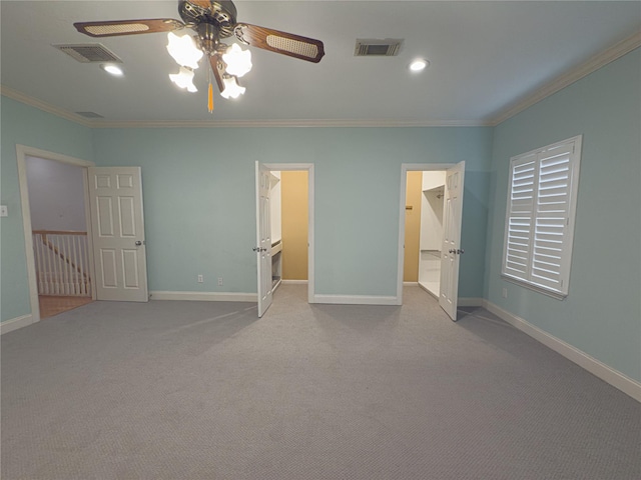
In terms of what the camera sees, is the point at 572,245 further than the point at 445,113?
No

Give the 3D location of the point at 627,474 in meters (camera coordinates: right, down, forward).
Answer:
(1.63, 1.25, 1.35)

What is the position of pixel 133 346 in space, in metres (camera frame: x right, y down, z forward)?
(-1.92, 1.09, 2.62)

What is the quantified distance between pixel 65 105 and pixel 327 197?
356 centimetres

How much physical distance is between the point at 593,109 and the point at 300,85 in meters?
2.69

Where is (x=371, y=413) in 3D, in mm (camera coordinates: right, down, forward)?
(350, 1202, 1766)

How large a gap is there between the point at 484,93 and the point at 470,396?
303 centimetres

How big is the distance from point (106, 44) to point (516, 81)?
3.73 m

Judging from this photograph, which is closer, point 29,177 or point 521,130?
point 521,130

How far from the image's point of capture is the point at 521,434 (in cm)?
160

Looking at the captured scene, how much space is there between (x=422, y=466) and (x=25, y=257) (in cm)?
454

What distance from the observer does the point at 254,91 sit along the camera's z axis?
282cm

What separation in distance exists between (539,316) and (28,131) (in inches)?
248

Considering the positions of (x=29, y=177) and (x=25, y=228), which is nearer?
(x=25, y=228)

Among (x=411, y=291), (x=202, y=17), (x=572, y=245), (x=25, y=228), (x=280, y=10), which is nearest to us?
(x=202, y=17)

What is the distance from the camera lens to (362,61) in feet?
7.39

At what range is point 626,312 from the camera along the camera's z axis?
6.50 feet

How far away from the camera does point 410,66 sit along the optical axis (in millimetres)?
2324

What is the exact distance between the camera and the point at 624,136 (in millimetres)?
2014

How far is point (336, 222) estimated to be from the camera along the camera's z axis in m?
3.85

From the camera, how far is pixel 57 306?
3807 mm

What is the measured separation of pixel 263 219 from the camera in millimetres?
3512

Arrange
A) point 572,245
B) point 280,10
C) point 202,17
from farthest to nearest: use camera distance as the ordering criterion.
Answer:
1. point 572,245
2. point 280,10
3. point 202,17
